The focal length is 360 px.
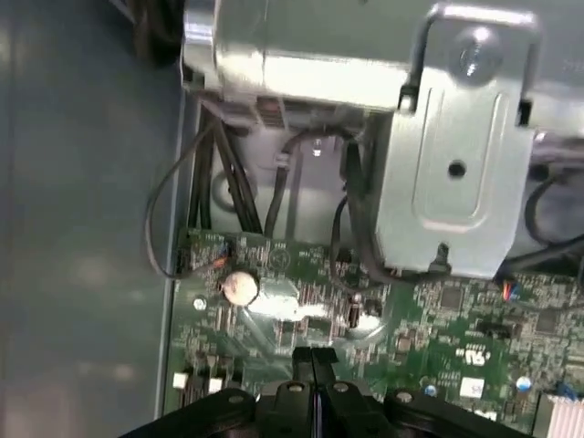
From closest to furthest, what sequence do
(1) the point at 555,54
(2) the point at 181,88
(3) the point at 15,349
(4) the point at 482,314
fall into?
1. (3) the point at 15,349
2. (1) the point at 555,54
3. (2) the point at 181,88
4. (4) the point at 482,314

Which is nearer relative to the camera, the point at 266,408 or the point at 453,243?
the point at 266,408

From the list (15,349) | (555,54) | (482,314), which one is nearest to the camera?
(15,349)

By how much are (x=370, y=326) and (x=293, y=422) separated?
0.427ft

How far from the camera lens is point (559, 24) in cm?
11.8

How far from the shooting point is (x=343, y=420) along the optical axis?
0.314 ft

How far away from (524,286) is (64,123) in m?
0.241

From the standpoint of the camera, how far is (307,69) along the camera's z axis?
125mm

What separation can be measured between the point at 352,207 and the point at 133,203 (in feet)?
0.307

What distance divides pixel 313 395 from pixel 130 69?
0.137 metres

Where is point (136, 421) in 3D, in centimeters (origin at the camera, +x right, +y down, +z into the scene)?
(-8.2, 10.5, 19.1)

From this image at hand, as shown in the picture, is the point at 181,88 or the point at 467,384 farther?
the point at 467,384

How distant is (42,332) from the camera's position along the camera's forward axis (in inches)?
4.18

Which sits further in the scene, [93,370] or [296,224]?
[296,224]

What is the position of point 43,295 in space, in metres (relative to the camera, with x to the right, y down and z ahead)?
(-0.073, 0.021, 0.105)

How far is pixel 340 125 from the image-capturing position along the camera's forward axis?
166 millimetres

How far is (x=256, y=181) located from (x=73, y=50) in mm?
129

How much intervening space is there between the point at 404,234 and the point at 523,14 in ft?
0.269

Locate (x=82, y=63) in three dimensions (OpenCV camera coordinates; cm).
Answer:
(-6.5, -5.0, 11.1)

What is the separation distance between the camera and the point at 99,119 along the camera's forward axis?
124 millimetres

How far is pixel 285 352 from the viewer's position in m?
0.220

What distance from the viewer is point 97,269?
13.3 centimetres

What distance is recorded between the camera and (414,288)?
0.702 feet
